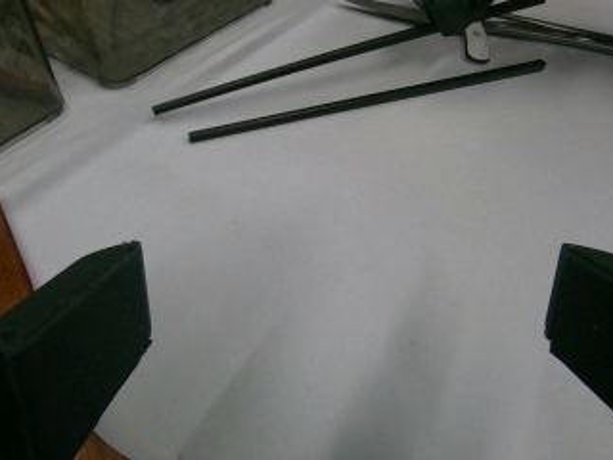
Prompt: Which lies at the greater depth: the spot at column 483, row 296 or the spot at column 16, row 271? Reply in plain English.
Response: That would be the spot at column 483, row 296.

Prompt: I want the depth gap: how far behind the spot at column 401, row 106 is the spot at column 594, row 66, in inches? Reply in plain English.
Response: I'd say 2.2 in.

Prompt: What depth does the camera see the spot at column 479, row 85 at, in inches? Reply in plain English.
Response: 10.0 in, roughly.

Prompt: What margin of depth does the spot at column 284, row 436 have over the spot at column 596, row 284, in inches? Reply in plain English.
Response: Looks like 2.0 in.

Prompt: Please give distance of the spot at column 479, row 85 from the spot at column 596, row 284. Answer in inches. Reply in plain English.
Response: About 8.5 in apart.

